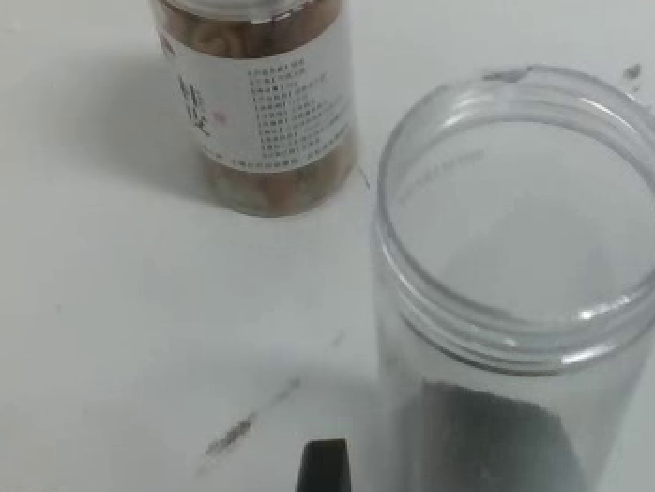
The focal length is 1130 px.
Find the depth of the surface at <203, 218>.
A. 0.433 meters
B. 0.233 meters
A
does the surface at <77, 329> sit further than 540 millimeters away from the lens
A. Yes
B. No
B
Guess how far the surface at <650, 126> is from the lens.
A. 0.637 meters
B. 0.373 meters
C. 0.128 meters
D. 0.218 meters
D
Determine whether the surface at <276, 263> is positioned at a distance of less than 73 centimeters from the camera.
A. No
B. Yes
B
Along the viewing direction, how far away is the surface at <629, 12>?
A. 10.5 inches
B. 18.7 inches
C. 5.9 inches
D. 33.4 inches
B
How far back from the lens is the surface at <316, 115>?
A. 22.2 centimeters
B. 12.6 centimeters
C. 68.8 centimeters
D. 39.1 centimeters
D
